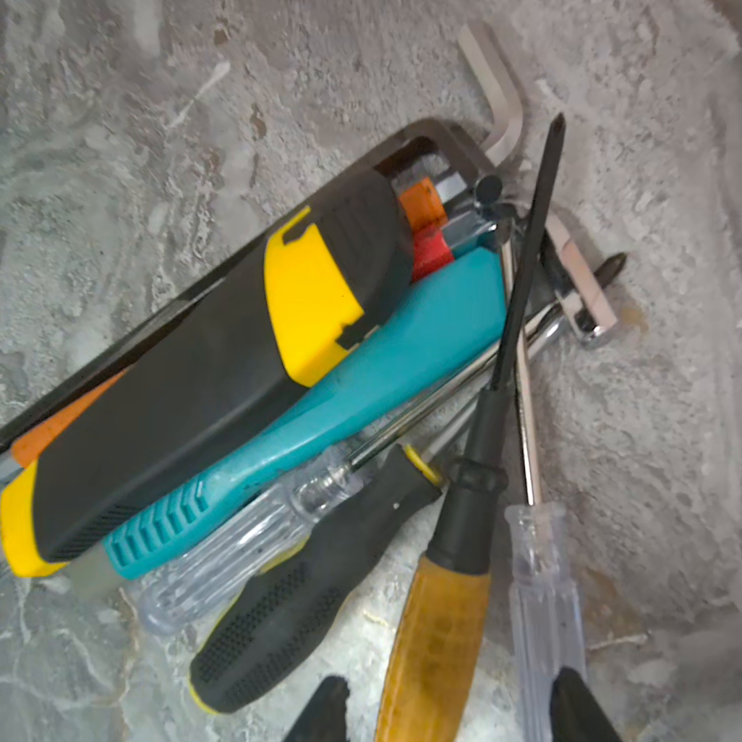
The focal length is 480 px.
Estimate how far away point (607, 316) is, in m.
0.117
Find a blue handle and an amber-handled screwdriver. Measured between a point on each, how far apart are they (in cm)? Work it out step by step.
Blue handle: pixel (445, 323), depth ≈ 13.1 cm
Amber-handled screwdriver: pixel (436, 649), depth ≈ 11.5 cm
Difference in the image plane ≈ 7.5 cm
Depth difference = 13.1 - 11.5 = 1.6 cm
Distance = √(difference in the image plane² + depth difference²) = √(7.5² + 1.6²) = 7.7 cm
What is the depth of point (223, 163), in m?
0.161
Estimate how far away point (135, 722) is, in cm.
15.7
